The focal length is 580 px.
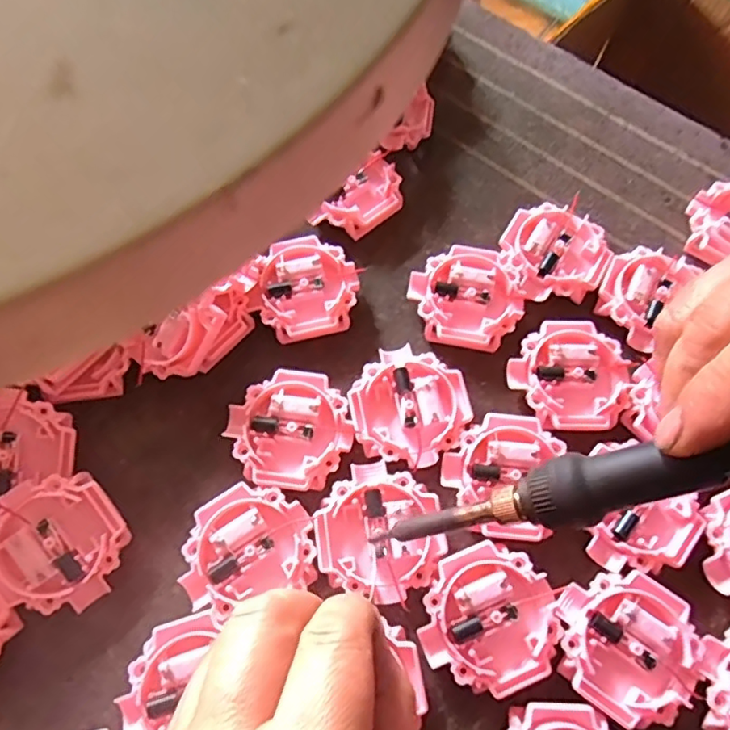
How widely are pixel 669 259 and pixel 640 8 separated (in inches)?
22.30

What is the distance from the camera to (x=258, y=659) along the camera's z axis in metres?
0.16

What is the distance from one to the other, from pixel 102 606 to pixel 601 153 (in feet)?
1.12

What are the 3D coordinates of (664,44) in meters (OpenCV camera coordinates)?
(0.365, -0.391, 0.704)

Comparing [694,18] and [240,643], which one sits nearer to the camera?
[240,643]

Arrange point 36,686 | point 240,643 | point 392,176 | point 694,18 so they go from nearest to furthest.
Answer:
point 240,643 < point 36,686 < point 392,176 < point 694,18

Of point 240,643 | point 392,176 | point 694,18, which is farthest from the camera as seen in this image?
point 694,18

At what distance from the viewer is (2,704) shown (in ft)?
0.74

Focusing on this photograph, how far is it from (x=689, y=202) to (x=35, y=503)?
35.1cm

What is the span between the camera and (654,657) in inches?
8.72

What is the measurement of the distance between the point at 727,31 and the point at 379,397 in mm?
690

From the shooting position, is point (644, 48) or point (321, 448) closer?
point (321, 448)

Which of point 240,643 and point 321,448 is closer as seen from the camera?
point 240,643

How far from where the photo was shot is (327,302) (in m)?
0.28

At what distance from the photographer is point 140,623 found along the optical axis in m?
0.24

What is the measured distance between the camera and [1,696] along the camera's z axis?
22.7 cm

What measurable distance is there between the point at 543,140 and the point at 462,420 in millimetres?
184

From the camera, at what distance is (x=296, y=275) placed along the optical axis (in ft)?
0.93

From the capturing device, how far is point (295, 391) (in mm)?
260

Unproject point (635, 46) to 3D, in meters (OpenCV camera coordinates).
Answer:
(0.339, -0.398, 0.723)

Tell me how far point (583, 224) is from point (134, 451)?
0.25m

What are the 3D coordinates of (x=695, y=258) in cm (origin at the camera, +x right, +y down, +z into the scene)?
(17.4, -5.6, 30.5)

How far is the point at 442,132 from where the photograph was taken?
0.34 meters
